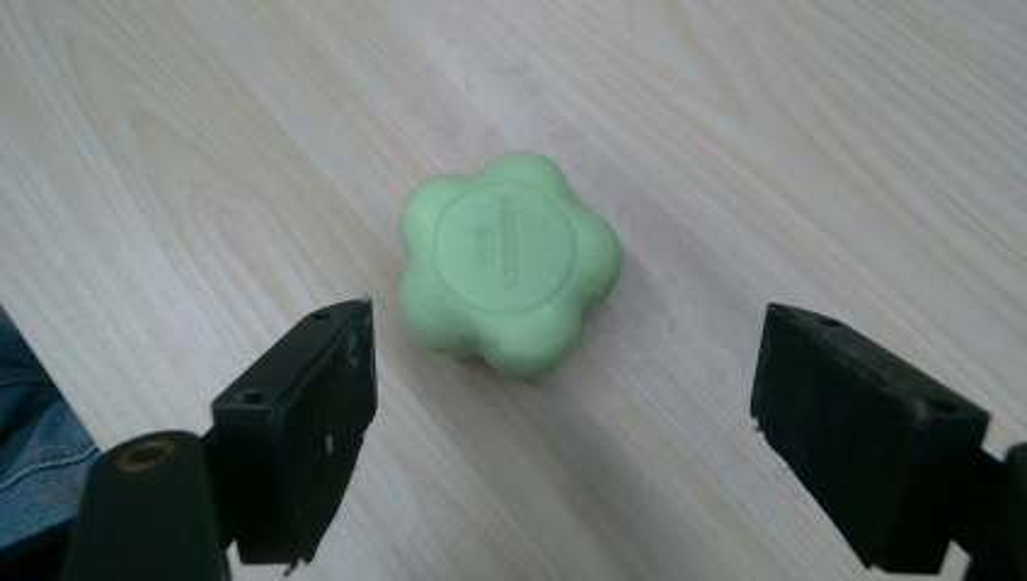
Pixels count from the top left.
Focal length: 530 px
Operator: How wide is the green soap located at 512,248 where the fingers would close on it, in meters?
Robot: 0.059 m
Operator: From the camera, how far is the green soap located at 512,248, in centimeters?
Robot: 14.2 cm
